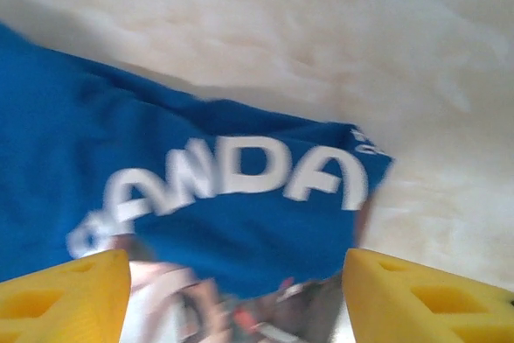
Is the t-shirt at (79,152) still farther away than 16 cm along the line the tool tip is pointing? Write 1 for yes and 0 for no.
0
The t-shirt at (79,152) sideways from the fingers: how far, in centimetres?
7.8 cm to the left
